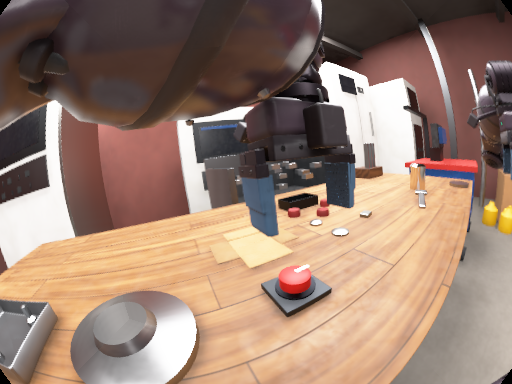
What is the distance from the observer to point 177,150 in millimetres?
3752

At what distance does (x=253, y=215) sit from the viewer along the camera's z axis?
17.3 centimetres

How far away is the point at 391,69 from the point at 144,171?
6542 mm

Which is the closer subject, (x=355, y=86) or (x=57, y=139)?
(x=57, y=139)

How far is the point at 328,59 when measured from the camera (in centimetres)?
459.9

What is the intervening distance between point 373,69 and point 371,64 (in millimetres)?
172

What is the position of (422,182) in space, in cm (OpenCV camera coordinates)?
(91.2, -5.2, 74.0)

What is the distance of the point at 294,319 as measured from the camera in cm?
23.6

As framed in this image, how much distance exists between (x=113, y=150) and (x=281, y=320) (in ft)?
14.370

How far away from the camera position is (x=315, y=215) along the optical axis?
690 millimetres

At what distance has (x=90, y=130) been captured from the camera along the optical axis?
5.613 feet

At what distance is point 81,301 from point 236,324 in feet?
1.234

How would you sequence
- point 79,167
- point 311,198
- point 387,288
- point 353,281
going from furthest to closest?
point 79,167, point 311,198, point 353,281, point 387,288

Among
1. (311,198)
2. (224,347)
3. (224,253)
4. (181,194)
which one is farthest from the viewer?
(181,194)

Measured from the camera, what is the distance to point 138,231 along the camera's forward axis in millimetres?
732

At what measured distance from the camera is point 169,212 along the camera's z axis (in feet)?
12.550

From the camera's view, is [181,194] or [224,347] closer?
[224,347]

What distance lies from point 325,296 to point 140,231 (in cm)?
79.2

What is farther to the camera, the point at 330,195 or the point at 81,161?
the point at 81,161

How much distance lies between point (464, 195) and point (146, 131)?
183.04 inches

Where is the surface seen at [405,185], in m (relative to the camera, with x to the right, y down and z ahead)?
(0.931, -0.040, 0.908)

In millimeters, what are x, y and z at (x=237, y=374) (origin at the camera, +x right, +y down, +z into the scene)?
(-22, 221, 150)

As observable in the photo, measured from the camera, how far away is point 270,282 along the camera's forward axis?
1.060 feet
